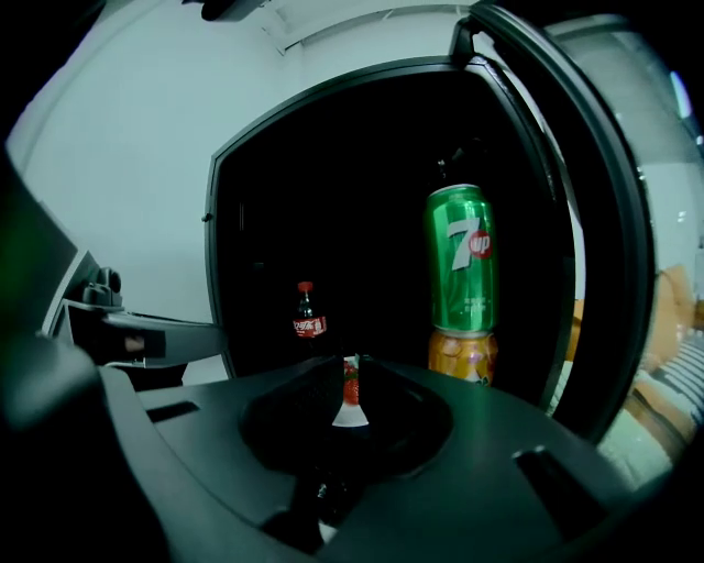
**Question:** Identify the one closer to the camera: point [305, 294] or point [474, 341].
**Answer:** point [474, 341]

**Question:** Roughly how far is point [471, 378] from point [474, 341] in the actual scene? Answer in millimetres.
**Answer:** 29

**Question:** What depth does the camera see point [443, 291] at? Answer in millimetres.
**Answer:** 107

**Question:** Give me the depth of point [469, 208]. Answer in millimetres.
**Answer:** 90

